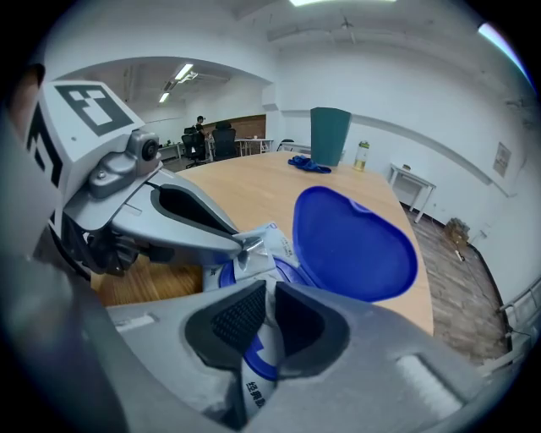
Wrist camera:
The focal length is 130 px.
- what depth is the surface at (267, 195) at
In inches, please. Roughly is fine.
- 11 inches
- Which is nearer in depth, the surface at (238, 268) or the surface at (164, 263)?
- the surface at (164, 263)
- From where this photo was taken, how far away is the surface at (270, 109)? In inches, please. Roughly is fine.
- 100 inches
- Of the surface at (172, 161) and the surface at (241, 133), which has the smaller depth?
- the surface at (241, 133)
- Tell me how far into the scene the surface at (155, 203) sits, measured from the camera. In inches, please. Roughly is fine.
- 3 inches
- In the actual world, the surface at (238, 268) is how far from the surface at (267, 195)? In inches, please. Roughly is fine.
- 8 inches
